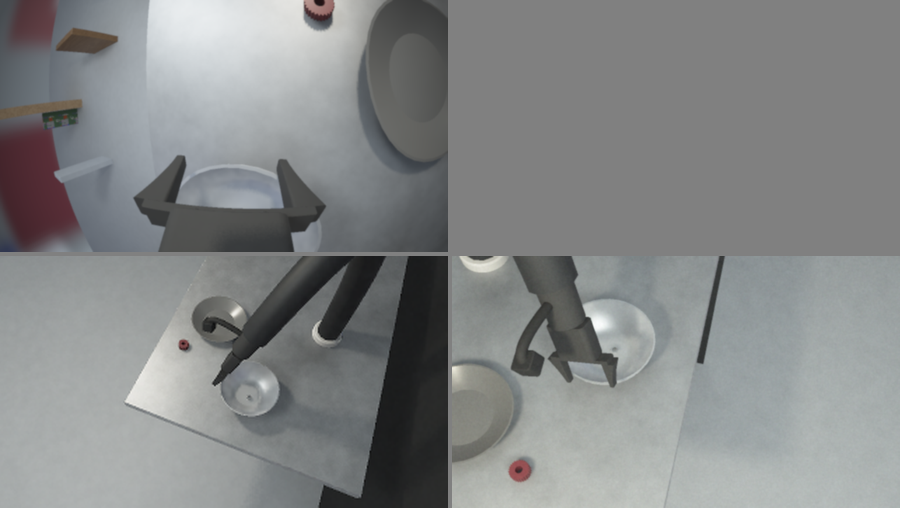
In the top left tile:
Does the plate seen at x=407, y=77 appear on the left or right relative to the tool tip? right
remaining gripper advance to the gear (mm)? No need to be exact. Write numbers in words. sixty-five millimetres
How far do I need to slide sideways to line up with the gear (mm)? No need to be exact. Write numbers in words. right by seventy-nine millimetres
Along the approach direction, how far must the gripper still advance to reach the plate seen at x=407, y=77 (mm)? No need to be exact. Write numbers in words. twenty-eight millimetres
